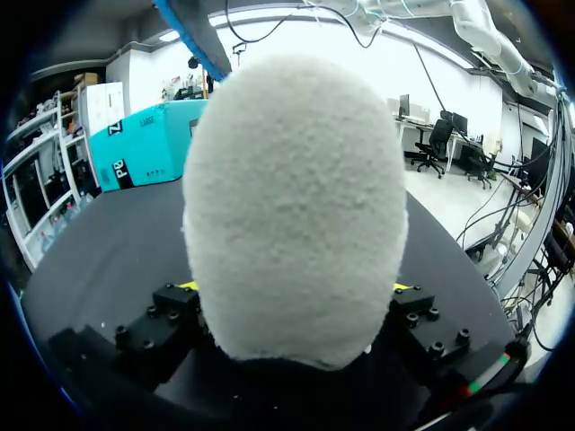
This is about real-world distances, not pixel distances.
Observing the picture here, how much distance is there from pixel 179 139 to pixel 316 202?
0.388 m

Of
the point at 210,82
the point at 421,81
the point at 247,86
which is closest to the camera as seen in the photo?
the point at 247,86

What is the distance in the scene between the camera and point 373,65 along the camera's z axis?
2.334 meters

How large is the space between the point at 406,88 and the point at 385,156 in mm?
3985

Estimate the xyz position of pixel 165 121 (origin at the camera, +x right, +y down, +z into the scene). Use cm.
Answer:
(-22.8, -16.2, 25.8)

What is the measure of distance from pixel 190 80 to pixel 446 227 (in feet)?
13.725

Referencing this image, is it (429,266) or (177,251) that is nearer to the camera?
(429,266)

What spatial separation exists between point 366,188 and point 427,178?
3.099 meters

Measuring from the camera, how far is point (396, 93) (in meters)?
2.587

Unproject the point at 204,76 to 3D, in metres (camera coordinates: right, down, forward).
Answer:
(-1.219, -1.872, 1.935)

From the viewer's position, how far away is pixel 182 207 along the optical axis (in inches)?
9.03

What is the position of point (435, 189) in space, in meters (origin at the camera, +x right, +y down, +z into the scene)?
(1.923, -0.284, 1.996)

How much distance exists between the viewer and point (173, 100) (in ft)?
7.142

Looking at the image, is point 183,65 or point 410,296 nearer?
point 410,296

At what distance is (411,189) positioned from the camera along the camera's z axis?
1.970 meters

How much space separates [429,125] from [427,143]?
45.6cm

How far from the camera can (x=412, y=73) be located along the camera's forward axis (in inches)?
91.18

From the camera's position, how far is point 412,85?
2.460 meters

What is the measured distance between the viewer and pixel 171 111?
10.49 inches

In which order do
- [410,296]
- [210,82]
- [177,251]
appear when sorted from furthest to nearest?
[210,82] > [177,251] > [410,296]

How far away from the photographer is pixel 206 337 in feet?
0.225

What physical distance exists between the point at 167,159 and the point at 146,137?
0.217 feet
